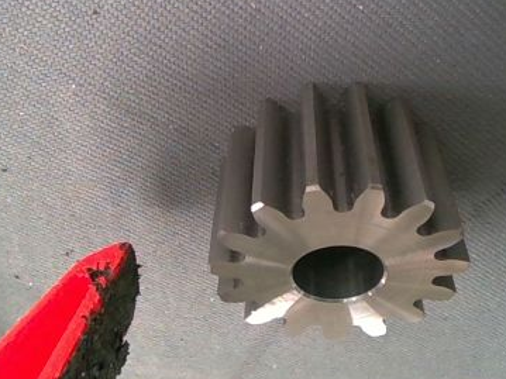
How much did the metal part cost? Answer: I can't tell its price from a photo.
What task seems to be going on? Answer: Probably picking up a metal gear
What depth does the camera see the thing at (336, 221) at? A rough figure will do. Answer: 79 millimeters
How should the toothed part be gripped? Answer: Grip it firmly on opposite sides, taking care not to scrape or chip the teeth.
Is the thing at (336, 221)'s width under 20 millimeters? True or false? Answer: false
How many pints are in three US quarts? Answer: There are six US pints in three US quarts.
